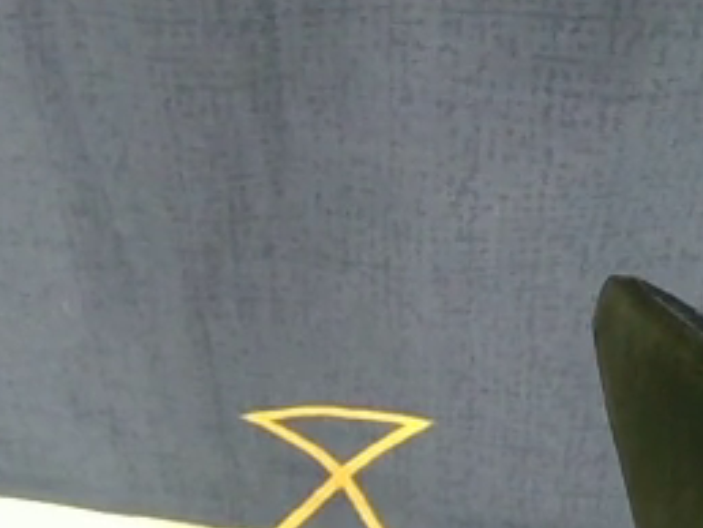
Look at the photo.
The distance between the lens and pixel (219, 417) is 29.5 centimeters.
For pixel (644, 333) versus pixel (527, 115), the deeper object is pixel (527, 115).
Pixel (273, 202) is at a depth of 24.5 centimeters.
